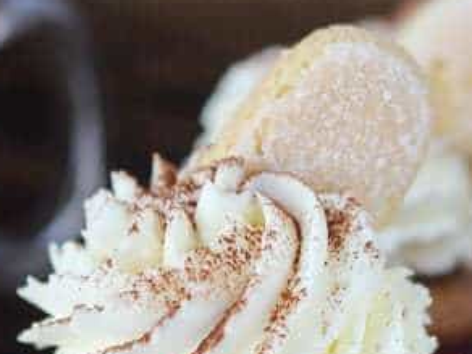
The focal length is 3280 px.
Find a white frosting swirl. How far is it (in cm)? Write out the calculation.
Location: (235, 306)
Edges: (31, 280), (432, 338)
Size in the image = sqrt((432 - 31)^2 + (338 - 280)^2) = 405 px
Real size: about 6.4 cm
Depth = focal length * real size / size in the image = 3280 * 6.4 / 405 = 51.8 cm
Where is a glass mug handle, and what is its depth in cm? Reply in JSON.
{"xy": [83, 122], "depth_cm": 70.4}
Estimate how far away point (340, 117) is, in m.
0.52
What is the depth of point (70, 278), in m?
0.52
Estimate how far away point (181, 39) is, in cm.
72.1
